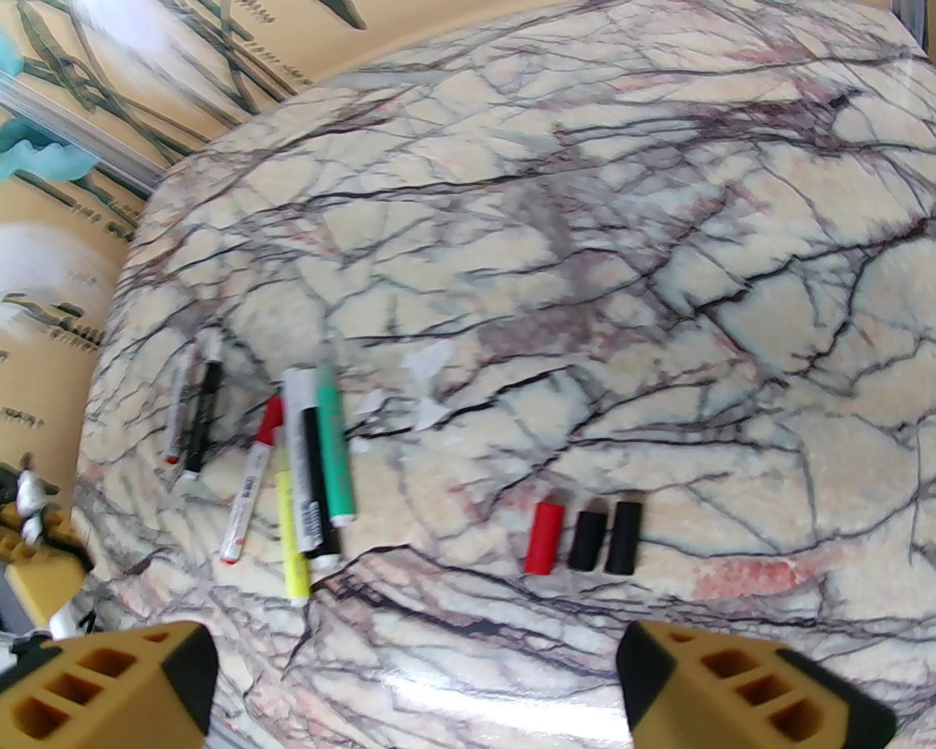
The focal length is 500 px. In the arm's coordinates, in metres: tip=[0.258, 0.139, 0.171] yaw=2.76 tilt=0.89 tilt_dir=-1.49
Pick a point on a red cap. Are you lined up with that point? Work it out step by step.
Red cap: pixel (547, 521)
Going straight down, the gripper lands at: (586, 557)
Error right in the picture ≈ -0.020 m
Error up in the picture ≈ 0.020 m
Picture right, in the arm's axes = (cos(yaw), sin(yaw)) = (cos(2.76), sin(2.76)) = (-0.928, 0.372)
Picture up, in the arm's axes = (-sin(yaw), cos(yaw)) = (-0.372, -0.928)
Move = error right × picture right + error up × picture up = -0.020 × (-0.928, 0.372) + 0.020 × (-0.372, -0.928) = (0.011, -0.026) m
Target = tip + move = (0.258, 0.139) + (0.011, -0.026) = (0.269, 0.113) m
Distance to move = √(0.011² + (-0.026)²) = 0.028 m
Lined up (within 0.02 m)? 0.028 ≥ 0.02, so no
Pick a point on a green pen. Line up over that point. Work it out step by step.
Green pen: pixel (336, 464)
Going straight down, the gripper lands at: (586, 557)
Error right in the picture ≈ -0.161 m
Error up in the picture ≈ 0.061 m
Picture right, in the arm's axes = (cos(yaw), sin(yaw)) = (cos(2.76), sin(2.76)) = (-0.928, 0.372)
Picture up, in the arm's axes = (-sin(yaw), cos(yaw)) = (-0.372, -0.928)
Move = error right × picture right + error up × picture up = -0.161 × (-0.928, 0.372) + 0.061 × (-0.372, -0.928) = (0.127, -0.116) m
Target = tip + move = (0.258, 0.139) + (0.127, -0.116) = (0.385, 0.023) m
Distance to move = √(0.127² + (-0.116)²) = 0.172 m
Lined up already (within 0.02 m)? 0.172 ≥ 0.02, so no
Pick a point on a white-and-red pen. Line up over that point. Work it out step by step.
White-and-red pen: pixel (242, 508)
Going straight down, the gripper lands at: (586, 557)
Error right in the picture ≈ -0.254 m
Error up in the picture ≈ 0.029 m
Picture right, in the arm's axes = (cos(yaw), sin(yaw)) = (cos(2.76), sin(2.76)) = (-0.928, 0.372)
Picture up, in the arm's axes = (-sin(yaw), cos(yaw)) = (-0.372, -0.928)
Move = error right × picture right + error up × picture up = -0.254 × (-0.928, 0.372) + 0.029 × (-0.372, -0.928) = (0.225, -0.121) m
Target = tip + move = (0.258, 0.139) + (0.225, -0.121) = (0.483, 0.018) m
Distance to move = √(0.225² + (-0.121)²) = 0.255 m
Lined up already (within 0.02 m)? 0.255 ≥ 0.02, so no
